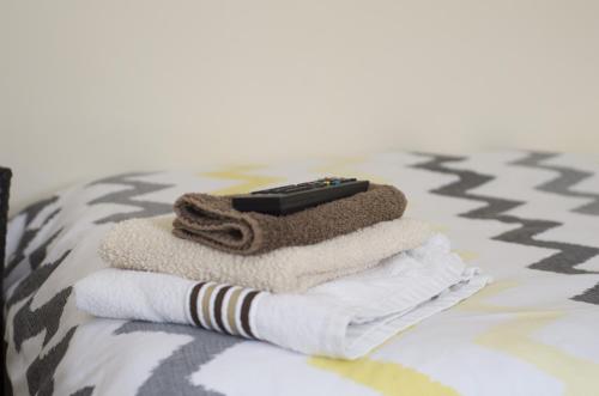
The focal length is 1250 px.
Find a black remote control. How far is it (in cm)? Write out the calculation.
Location: (298, 195)
Edges: (233, 206), (368, 183)
Apparent size = √((368 - 233)² + (206 - 183)²) = 137 px
Actual size ≈ 14.9 cm
Depth = focal length × actual size / apparent size = 1250 × 14.9 / 137 = 135.9 cm
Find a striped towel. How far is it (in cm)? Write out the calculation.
Location: (295, 314)
Edges: (79, 306), (485, 281)
Apparent size = √((485 - 79)² + (306 - 281)²) = 407 px
Actual size ≈ 42.4 cm
Depth = focal length × actual size / apparent size = 1250 × 42.4 / 407 = 130.2 cm
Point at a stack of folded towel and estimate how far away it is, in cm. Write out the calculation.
Location: (280, 270)
Edges: (79, 281), (485, 278)
Apparent size = √((485 - 79)² + (281 - 278)²) = 406 px
Actual size ≈ 43.0 cm
Depth = focal length × actual size / apparent size = 1250 × 43.0 / 406 = 132.4 cm
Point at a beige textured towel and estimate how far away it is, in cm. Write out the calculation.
Location: (258, 268)
Edges: (102, 256), (430, 235)
Apparent size = √((430 - 102)² + (256 - 235)²) = 329 px
Actual size ≈ 35.4 cm
Depth = focal length × actual size / apparent size = 1250 × 35.4 / 329 = 134.5 cm
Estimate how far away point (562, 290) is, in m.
1.492
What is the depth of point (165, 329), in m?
1.320
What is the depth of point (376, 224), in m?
1.450
